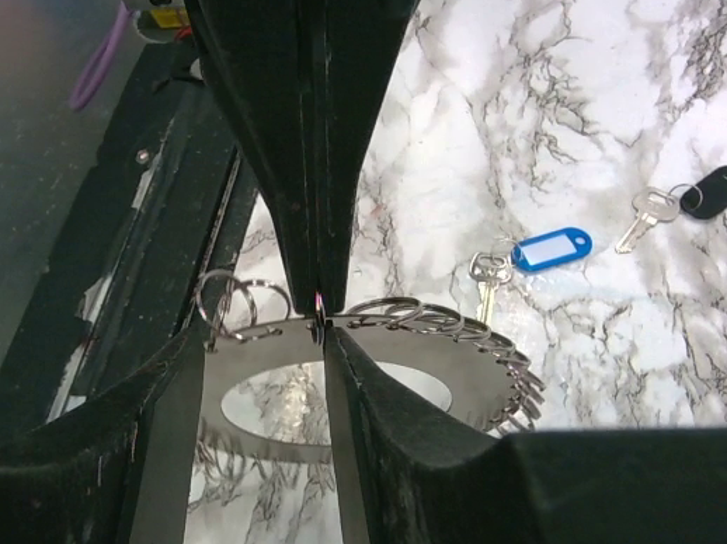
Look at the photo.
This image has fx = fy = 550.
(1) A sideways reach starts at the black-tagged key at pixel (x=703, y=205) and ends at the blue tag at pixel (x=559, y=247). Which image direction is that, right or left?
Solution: left
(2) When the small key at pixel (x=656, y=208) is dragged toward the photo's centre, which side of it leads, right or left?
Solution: left
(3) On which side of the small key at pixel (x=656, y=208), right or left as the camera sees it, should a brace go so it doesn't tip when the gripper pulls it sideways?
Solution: left
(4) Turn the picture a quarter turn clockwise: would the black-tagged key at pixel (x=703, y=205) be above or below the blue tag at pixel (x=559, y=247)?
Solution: below
